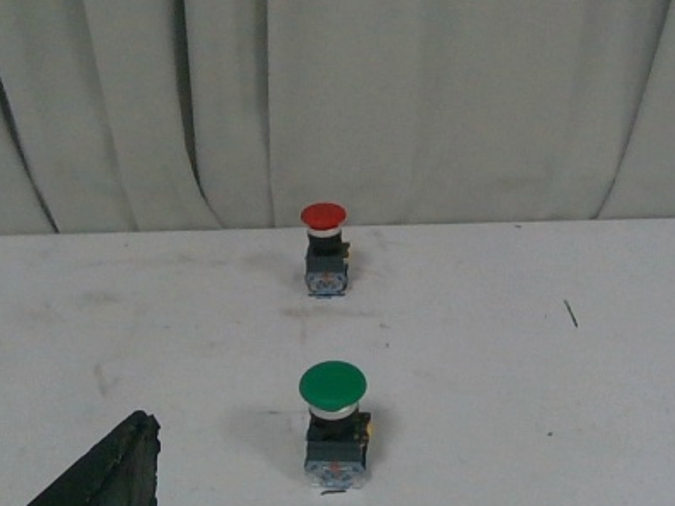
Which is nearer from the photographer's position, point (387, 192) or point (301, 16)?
point (301, 16)

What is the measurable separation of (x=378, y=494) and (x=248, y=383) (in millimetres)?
138

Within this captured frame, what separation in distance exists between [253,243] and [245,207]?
3.8 centimetres

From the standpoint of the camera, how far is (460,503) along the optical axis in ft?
1.321

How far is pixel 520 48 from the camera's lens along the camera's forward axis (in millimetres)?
582

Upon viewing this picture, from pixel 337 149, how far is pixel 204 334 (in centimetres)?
21.4

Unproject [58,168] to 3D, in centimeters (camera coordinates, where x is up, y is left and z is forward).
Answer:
(8.2, 27.0, 66.4)

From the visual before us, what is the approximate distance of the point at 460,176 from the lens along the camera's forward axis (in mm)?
665

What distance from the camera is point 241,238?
2.277 ft

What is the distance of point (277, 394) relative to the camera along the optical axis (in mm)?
492

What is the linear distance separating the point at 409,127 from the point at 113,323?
31.4 centimetres

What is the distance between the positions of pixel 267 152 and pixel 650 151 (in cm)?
36.4

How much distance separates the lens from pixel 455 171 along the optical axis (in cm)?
66.0

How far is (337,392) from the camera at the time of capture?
1.244ft

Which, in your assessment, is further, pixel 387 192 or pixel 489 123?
pixel 387 192

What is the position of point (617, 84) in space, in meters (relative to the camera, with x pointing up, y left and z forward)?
(0.151, -0.251, 0.602)

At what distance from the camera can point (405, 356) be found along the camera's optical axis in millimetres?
523

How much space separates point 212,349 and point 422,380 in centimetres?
16.8

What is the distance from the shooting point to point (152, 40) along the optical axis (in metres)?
0.578

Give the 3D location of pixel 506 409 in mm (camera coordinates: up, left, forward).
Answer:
(-109, -118, 469)

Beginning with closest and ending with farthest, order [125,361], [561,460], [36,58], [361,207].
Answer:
[561,460] → [125,361] → [36,58] → [361,207]

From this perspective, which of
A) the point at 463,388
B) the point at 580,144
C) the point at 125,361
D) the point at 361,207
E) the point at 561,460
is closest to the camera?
the point at 561,460

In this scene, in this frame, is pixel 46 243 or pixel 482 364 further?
pixel 46 243
